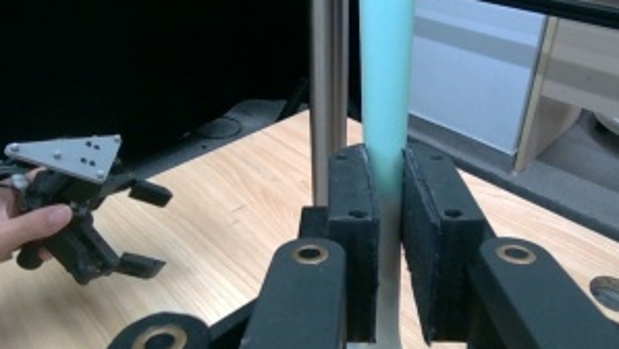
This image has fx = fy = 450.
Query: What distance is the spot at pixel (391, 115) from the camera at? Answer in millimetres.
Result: Approx. 92 mm.
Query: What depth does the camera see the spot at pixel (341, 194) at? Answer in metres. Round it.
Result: Approx. 0.08 m.
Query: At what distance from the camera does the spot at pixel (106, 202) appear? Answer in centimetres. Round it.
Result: Approx. 62 cm.
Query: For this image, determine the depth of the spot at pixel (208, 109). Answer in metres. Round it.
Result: Approx. 1.73 m.
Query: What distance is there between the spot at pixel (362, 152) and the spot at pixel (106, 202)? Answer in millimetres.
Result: Approx. 597 mm.
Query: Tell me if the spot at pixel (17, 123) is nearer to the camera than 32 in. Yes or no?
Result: No.
